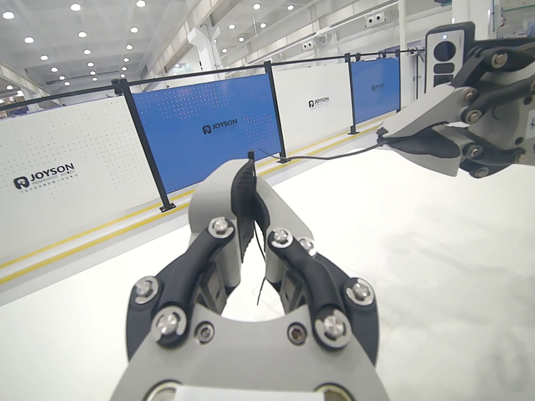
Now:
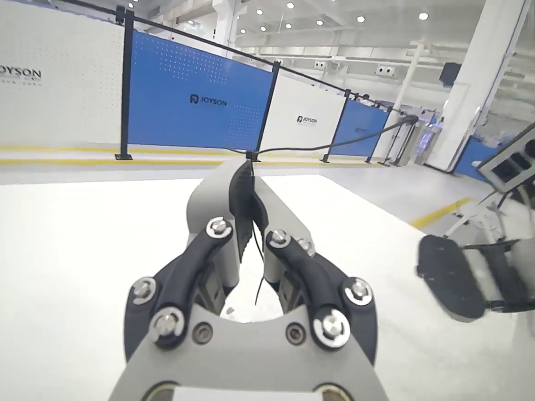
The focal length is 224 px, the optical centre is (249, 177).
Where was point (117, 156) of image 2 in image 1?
[161, 208]
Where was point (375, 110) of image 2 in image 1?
[383, 60]
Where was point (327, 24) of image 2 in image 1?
[298, 5]
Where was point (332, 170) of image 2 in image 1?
[365, 138]
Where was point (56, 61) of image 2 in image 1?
[81, 150]
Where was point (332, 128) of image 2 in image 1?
[348, 97]
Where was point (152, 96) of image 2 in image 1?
[170, 143]
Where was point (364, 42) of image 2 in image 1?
[341, 4]
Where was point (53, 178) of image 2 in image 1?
[116, 249]
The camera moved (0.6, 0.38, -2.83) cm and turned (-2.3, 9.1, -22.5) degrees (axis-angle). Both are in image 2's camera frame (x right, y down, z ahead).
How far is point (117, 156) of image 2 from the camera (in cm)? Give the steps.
Same point in image 1: (161, 208)
Lens distortion: small
Without the rotation = (161, 208) rotated by (2.3, -9.1, 22.5) degrees = (114, 155)
Disparity in x = 114 - 117 = -3 px, too small to triangulate
Estimated depth ~ 195.6 cm
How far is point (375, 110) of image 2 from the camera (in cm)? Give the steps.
Same point in image 1: (383, 60)
Lens distortion: small
Without the rotation = (383, 60) rotated by (2.3, -9.1, 22.5) degrees = (373, 109)
Disparity in x = 373 - 375 = -2 px, too small to triangulate
Estimated depth ~ 379.4 cm
